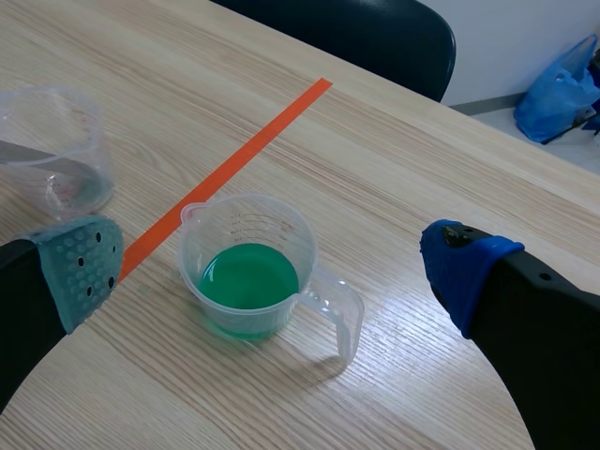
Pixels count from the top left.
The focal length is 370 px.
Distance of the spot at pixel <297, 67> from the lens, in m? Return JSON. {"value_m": 0.518}
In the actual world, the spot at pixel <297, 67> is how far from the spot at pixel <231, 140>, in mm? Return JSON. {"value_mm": 175}
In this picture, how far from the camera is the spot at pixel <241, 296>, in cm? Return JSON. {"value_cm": 28.7}
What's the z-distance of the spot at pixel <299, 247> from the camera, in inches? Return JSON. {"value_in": 11.0}
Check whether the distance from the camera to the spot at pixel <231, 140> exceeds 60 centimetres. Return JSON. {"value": false}
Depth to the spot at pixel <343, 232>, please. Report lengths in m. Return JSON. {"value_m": 0.367}
